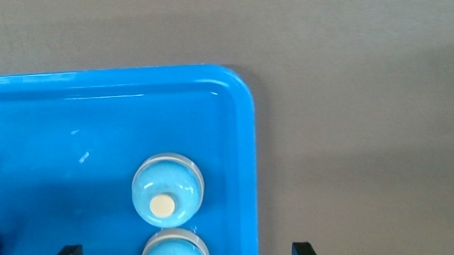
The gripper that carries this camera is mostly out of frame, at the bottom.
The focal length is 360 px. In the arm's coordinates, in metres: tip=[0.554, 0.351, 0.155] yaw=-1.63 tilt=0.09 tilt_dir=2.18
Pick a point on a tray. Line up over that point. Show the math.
Tray: at (60, 142)
Spot straight below the gripper: (208, 158)
Offset right in the picture ≈ -0.133 m
Offset up in the picture ≈ 0.016 m
Picture right, in the arm's axes = (cos(yaw), sin(yaw)) = (cos(-1.63), sin(-1.63)) = (-0.059, -0.998)
Picture up, in the arm's axes = (-sin(yaw), cos(yaw)) = (0.998, -0.059)
Move = offset right × picture right + offset up × picture up = -0.133 × (-0.059, -0.998) + 0.016 × (0.998, -0.059) = (0.024, 0.132) m
New position = tip + move = (0.554, 0.351) + (0.024, 0.132) = (0.578, 0.483) m
Distance to move = √(0.024² + 0.132²) = 0.134 m
Lined up to begin with (within 0.02 m)? 0.134 ≥ 0.02, so no
